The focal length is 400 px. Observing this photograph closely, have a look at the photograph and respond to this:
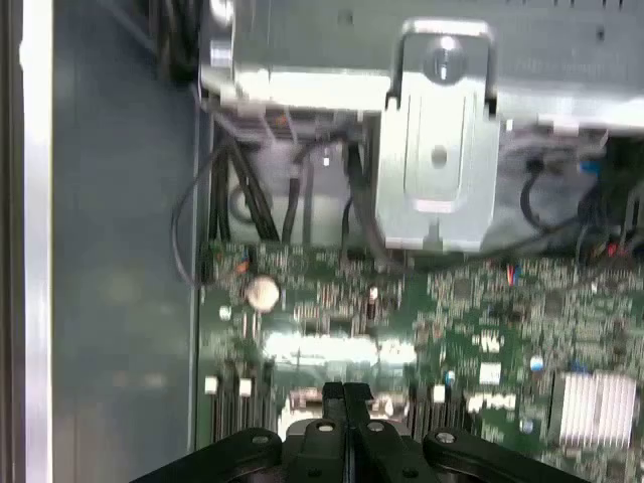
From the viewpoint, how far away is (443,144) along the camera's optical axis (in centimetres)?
15.8

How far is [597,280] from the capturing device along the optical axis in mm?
245

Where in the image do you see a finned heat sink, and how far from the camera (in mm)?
(594, 408), 247 mm

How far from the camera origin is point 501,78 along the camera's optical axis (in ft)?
0.513

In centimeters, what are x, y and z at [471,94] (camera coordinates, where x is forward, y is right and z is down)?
(15.6, 5.9, -6.0)

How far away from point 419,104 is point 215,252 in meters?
0.149

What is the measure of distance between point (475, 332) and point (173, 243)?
188 mm

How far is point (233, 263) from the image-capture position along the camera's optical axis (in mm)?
247

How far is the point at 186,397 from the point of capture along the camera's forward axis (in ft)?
0.792

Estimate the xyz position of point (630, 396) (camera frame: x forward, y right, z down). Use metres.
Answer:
(0.249, 0.196, 0.095)

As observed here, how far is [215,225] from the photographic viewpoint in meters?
0.255

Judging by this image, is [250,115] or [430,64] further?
[250,115]

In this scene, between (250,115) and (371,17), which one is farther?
(250,115)

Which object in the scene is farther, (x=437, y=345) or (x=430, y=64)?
(x=437, y=345)

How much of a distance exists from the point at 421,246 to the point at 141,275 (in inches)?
4.79

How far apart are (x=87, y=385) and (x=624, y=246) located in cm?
28.5

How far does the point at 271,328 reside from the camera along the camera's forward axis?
0.820ft

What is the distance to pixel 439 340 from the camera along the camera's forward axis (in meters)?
0.251
